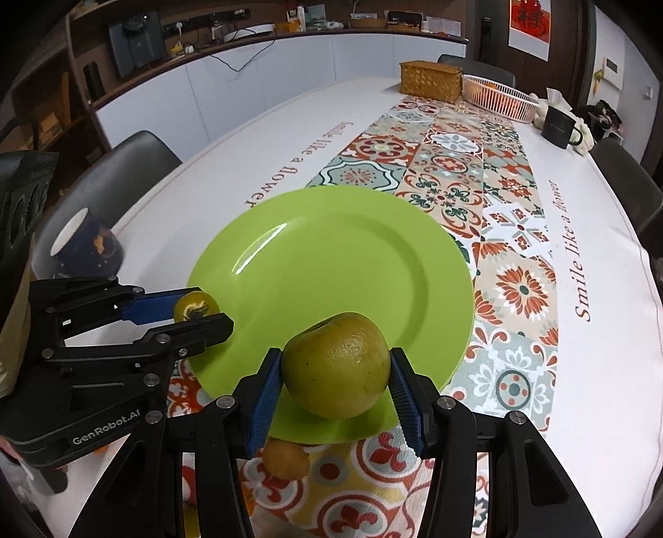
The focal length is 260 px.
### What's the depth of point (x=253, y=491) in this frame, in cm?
approximately 11.5 centimeters

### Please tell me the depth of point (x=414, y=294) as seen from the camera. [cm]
approximately 17.9 centimeters

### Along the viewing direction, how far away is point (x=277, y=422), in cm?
approximately 12.6 centimeters

